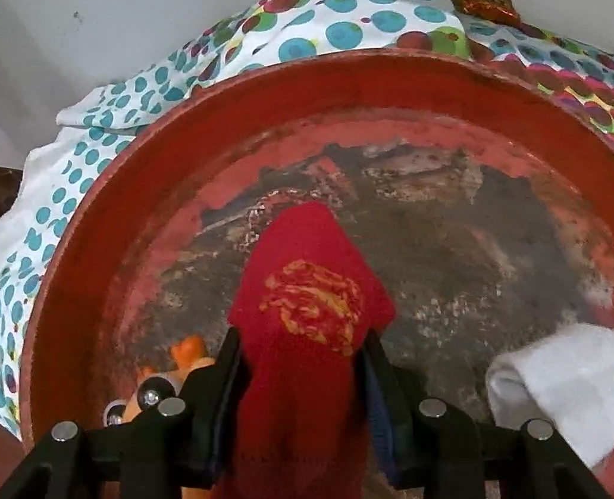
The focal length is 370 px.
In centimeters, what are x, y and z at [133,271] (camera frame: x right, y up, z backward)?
(-9.0, -1.2, -17.4)

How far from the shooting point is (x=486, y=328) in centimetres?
14.8

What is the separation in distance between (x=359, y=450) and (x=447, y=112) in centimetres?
18.4

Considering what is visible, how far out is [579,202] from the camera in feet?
0.553

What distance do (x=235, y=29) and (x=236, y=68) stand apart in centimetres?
9.9

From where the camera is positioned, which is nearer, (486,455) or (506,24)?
(486,455)

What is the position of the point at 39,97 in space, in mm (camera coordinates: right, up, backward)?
(-548, 307, -552)

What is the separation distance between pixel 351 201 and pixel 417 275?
0.050m

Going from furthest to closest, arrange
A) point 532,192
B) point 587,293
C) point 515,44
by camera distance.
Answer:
1. point 515,44
2. point 532,192
3. point 587,293

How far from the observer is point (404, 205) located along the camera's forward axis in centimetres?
17.8

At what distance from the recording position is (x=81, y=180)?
15.90 inches

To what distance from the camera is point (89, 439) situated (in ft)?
0.218

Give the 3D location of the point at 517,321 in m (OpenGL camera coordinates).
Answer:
(0.098, -0.034, -0.147)

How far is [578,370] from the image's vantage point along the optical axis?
3.77 inches

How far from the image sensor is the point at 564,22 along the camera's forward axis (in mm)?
232

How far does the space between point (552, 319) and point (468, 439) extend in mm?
117

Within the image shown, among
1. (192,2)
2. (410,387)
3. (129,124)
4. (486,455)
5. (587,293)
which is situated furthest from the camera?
(129,124)

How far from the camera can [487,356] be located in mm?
143

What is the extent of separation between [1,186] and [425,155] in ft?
4.394

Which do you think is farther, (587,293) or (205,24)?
(205,24)

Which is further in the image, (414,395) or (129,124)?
(129,124)

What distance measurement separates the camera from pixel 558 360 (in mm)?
102

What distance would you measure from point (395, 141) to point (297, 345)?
0.143 metres
